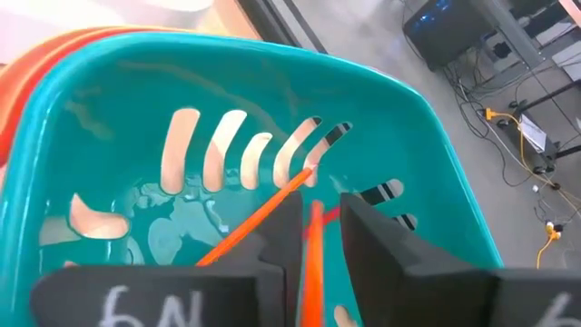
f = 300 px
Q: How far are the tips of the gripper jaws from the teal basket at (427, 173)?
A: approximately 12.9 cm
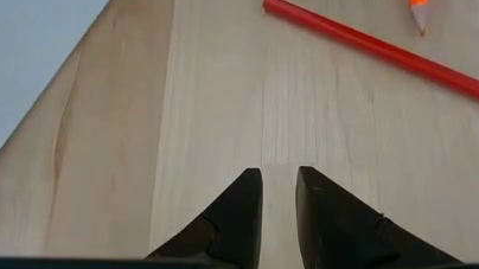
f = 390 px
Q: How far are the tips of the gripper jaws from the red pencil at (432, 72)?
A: approximately 9.3 cm
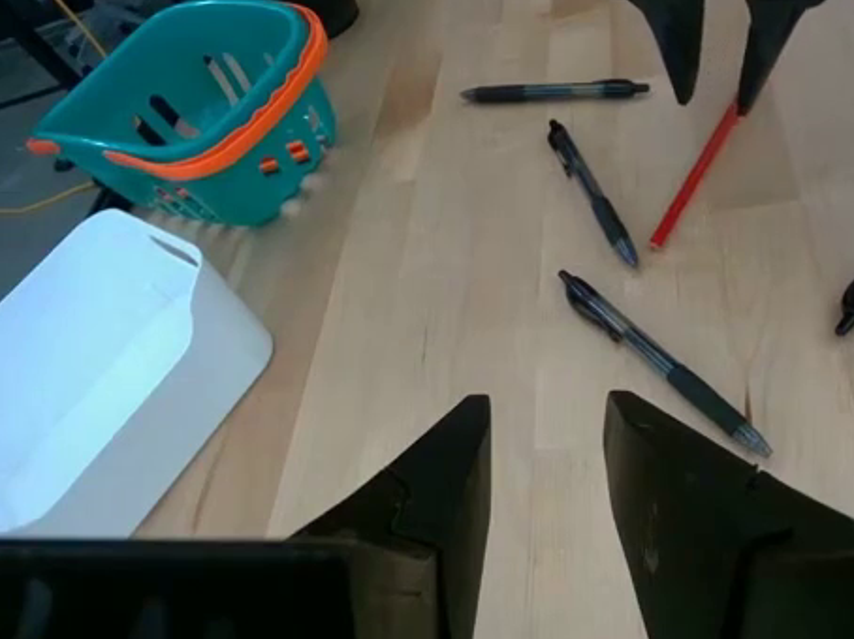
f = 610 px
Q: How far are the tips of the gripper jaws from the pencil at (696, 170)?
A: approximately 29.3 cm
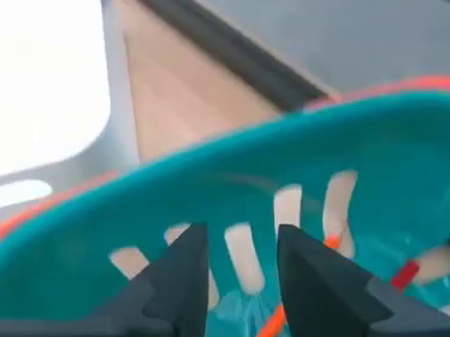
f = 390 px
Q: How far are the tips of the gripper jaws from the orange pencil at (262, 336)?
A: approximately 11.0 cm
